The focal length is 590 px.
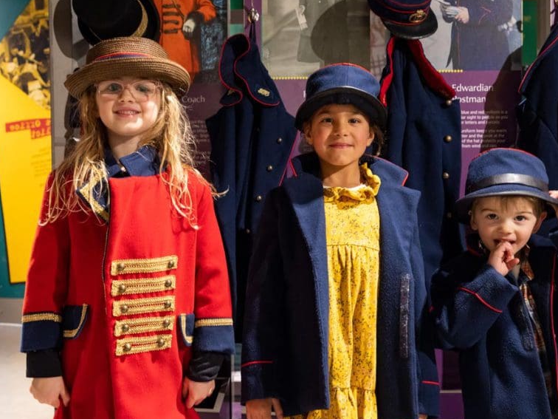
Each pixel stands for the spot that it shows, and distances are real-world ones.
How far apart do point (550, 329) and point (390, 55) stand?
49.4 inches

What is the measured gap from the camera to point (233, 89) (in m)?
2.52

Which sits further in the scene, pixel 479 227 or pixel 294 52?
pixel 294 52

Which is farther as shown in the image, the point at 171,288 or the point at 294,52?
the point at 294,52

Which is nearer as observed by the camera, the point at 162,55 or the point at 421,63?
the point at 162,55

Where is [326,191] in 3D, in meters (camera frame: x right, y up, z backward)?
(0.16, 0.06, -1.91)

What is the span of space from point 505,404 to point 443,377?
0.89 meters

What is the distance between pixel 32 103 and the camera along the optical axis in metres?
2.89

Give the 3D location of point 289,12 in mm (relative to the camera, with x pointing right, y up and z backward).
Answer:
(50, 905, -2700)

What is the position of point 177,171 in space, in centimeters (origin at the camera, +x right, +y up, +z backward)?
(-32, 12, -188)

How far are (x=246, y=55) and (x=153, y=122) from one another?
2.48 feet

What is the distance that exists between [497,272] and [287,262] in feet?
2.12

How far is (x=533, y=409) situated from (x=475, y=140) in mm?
1243

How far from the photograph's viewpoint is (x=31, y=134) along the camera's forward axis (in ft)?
9.52

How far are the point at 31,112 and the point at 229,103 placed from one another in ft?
3.44

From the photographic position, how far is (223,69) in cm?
255

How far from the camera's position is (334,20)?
8.81ft

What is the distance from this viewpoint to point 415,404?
70.3 inches

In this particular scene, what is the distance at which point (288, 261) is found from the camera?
6.12 ft

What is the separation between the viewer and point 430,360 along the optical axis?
188 centimetres

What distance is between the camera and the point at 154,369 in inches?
69.5
